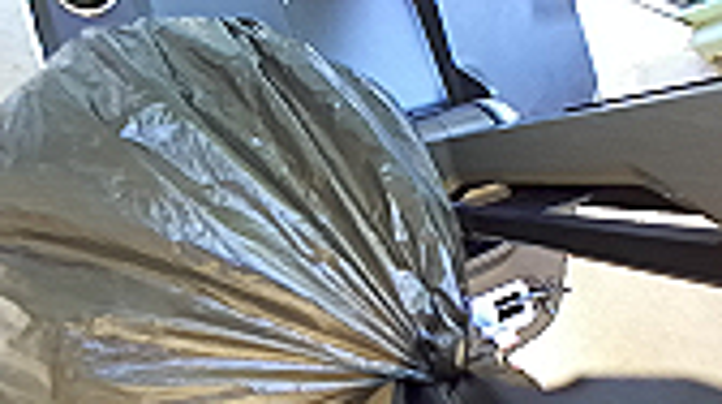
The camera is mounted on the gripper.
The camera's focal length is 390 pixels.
the spot at (367, 264) z-depth	0.126 m
the spot at (672, 101) z-depth	0.132 m
the spot at (324, 371) z-depth	0.117 m
the spot at (655, 174) z-depth	0.147 m
the spot at (612, 105) z-depth	0.178 m
the spot at (642, 113) z-depth	0.143 m
